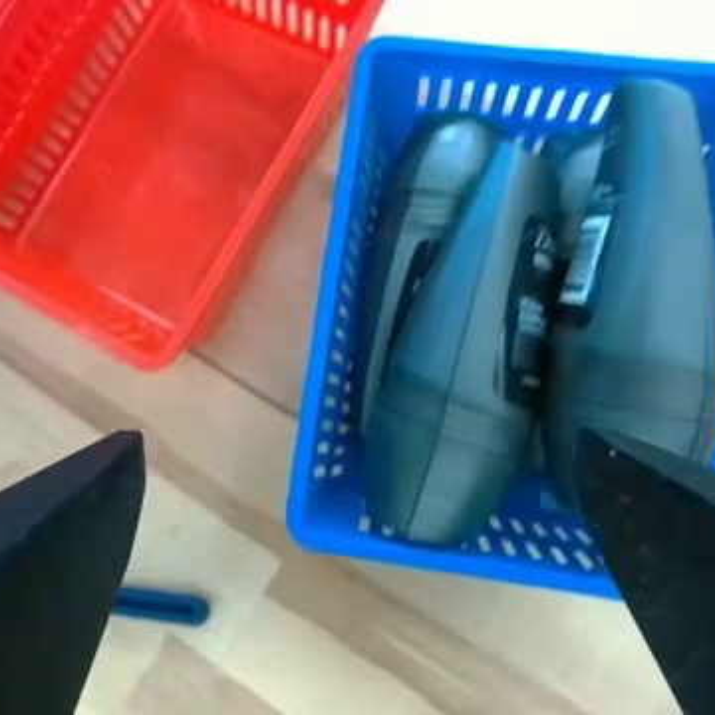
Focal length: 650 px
The gripper must shift which way to line up with the blue basket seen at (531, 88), left or right? Tell me briefly.
Answer:
Hmm, right.
How far ahead of the fingertips, along the approach axis, is the blue basket? Tell me briefly.
Answer:
About 125 mm, forward only.
